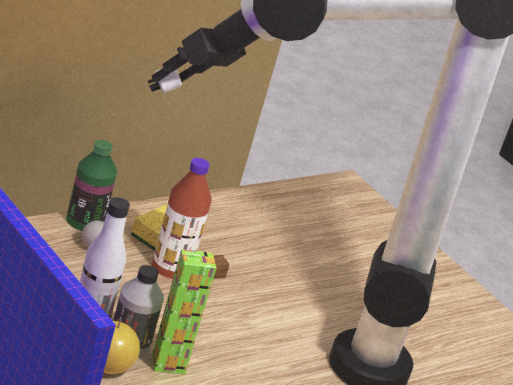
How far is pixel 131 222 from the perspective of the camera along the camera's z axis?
2.697 meters

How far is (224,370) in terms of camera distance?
7.900 feet

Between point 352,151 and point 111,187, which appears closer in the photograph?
point 111,187

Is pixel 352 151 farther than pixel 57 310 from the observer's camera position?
Yes

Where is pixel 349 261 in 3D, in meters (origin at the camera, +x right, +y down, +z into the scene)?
(0.163, 0.122, 2.770)

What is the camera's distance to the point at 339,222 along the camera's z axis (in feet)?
9.438

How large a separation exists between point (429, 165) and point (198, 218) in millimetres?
432

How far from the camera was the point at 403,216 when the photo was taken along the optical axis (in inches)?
92.02

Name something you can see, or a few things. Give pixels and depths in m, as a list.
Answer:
- box [183, 311]: 2.310 m

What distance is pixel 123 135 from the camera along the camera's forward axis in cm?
309.8

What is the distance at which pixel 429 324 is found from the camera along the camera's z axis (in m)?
2.665

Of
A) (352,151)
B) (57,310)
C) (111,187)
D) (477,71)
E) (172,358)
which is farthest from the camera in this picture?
(352,151)

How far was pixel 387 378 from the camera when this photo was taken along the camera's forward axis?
8.010 feet

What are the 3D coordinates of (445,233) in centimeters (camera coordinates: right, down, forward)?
(51.9, 11.1, 431.7)

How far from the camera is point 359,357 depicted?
2.462 metres

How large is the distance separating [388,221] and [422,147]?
2.136 feet

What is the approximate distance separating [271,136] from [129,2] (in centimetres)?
165.5

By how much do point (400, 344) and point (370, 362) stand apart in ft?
0.180
